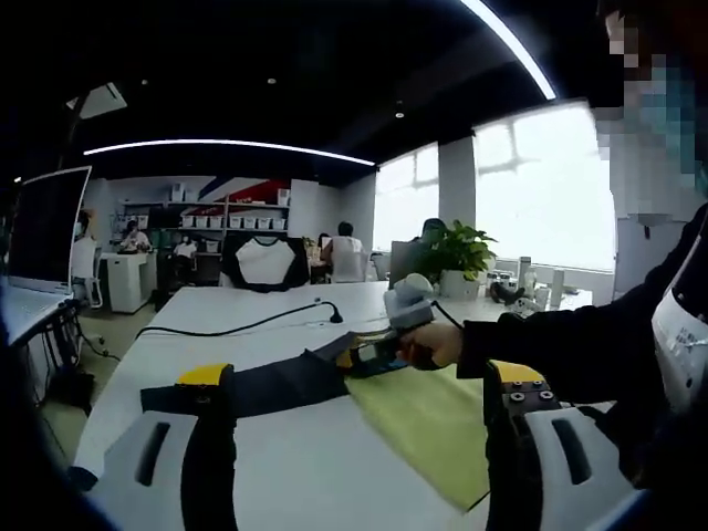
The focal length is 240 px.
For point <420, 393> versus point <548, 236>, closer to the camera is point <420, 393>.
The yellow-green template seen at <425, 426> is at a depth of 0.23 meters.
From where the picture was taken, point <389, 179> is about 4.25 meters away.
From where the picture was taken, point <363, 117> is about 2.86 meters away.
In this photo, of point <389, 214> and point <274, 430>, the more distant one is point <389, 214>.
